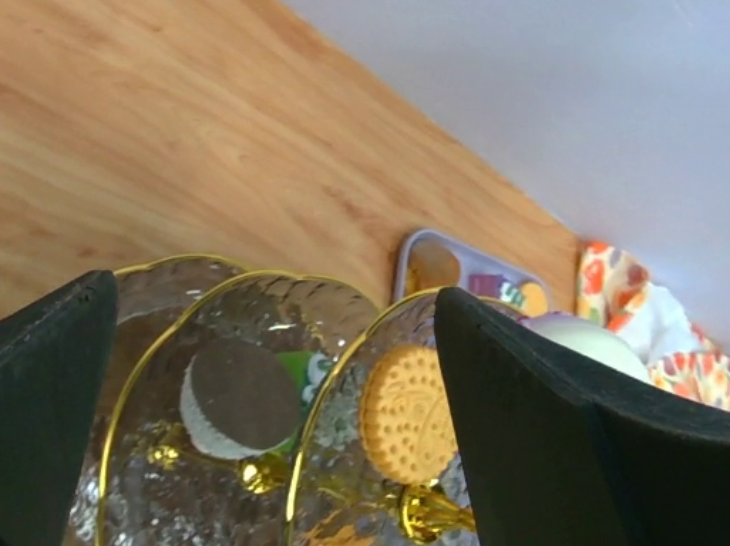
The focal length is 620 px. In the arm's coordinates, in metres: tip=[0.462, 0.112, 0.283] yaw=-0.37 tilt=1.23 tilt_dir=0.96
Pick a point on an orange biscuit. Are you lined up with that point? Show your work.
Orange biscuit: at (406, 430)
Where the gripper would land, going straight down: (27, 348)
Error right in the image: about 0.080 m
Error up in the image: about -0.034 m
Image right, in the arm's axes = (cos(yaw), sin(yaw)) = (cos(-0.37), sin(-0.37)) = (0.932, -0.362)
Image up, in the arm's axes = (-sin(yaw), cos(yaw)) = (0.362, 0.932)
Move = error right * image right + error up * image up = 0.080 * (0.932, -0.362) + (-0.034) * (0.362, 0.932) = (0.062, -0.061) m
Target = tip + move = (0.462, 0.112) + (0.062, -0.061) = (0.524, 0.051) m
Length of the move = sqrt(0.062^2 + (-0.061)^2) = 0.087 m
Lined up (within 0.02 m)? 0.087 >= 0.02, so no
